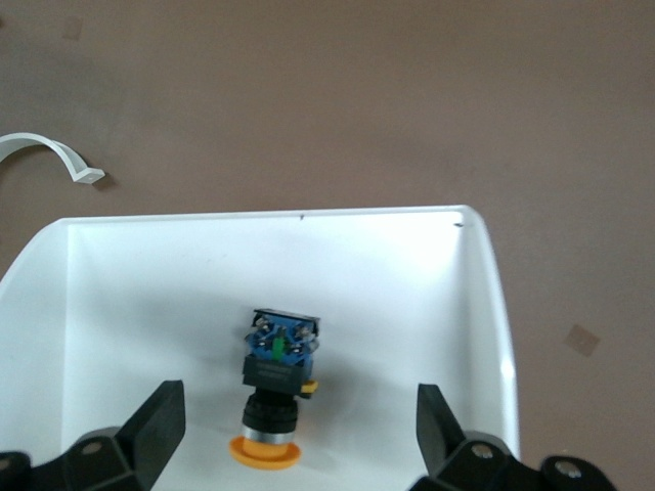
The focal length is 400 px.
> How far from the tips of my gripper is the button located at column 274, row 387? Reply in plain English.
Straight-line range from the fingertips to the button located at column 274, row 387: 0.047 m.
